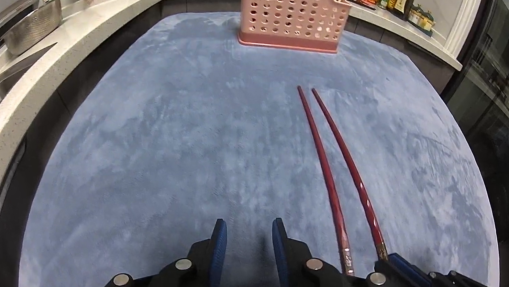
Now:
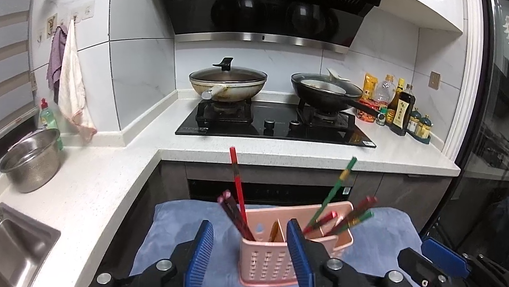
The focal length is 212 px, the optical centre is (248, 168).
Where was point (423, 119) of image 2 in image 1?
[425, 13]
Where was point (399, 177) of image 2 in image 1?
[400, 43]
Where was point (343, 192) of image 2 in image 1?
hidden
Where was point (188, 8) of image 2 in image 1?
out of view
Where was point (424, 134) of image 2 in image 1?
[426, 26]
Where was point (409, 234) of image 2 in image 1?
[413, 67]
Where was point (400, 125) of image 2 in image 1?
[401, 10]
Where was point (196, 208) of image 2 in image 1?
[198, 14]
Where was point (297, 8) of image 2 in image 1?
out of view
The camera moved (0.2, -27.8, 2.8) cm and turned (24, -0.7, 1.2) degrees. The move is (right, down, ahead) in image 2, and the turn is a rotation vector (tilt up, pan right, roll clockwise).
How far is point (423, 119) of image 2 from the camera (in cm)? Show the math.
Match in image 1: (425, 13)
Lens distortion: too large to triangulate
Depth ≈ 82.4 cm
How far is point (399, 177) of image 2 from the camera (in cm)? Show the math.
Match in image 1: (400, 43)
Lens distortion: too large to triangulate
Depth ≈ 68.4 cm
